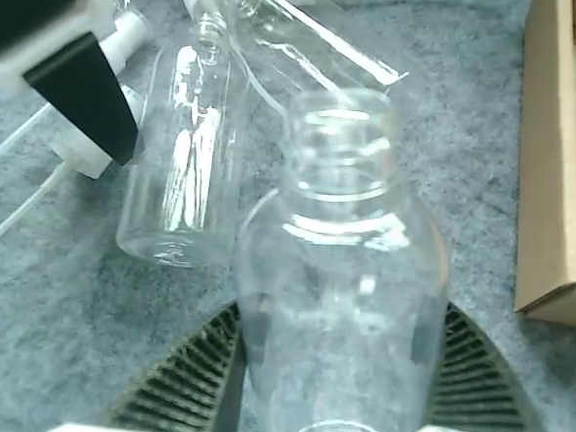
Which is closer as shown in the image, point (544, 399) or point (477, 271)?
point (544, 399)

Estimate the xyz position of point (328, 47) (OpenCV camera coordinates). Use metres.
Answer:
(0.021, -0.085, 0.225)

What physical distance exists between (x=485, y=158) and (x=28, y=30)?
0.173 meters

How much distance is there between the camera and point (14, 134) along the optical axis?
223mm

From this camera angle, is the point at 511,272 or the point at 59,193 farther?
the point at 59,193

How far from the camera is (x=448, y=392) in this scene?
0.087m

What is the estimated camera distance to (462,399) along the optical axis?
0.279 feet

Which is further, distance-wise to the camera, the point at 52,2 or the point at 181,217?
the point at 181,217

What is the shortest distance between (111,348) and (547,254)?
16.1 centimetres

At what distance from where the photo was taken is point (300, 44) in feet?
0.743

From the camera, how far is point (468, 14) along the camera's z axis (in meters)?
0.227

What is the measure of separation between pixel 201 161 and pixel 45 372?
0.099 metres

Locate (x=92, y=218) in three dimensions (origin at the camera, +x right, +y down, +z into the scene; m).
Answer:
(-0.085, 0.001, 0.199)

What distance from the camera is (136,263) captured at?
18.8 cm

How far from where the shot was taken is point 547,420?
0.149 meters

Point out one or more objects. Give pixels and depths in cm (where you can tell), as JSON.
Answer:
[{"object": "cardboard box", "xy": [562, 130], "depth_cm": 14.7}, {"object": "clear bottle", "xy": [341, 278]}]

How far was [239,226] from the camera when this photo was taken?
0.190m

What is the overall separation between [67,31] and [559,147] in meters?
0.158
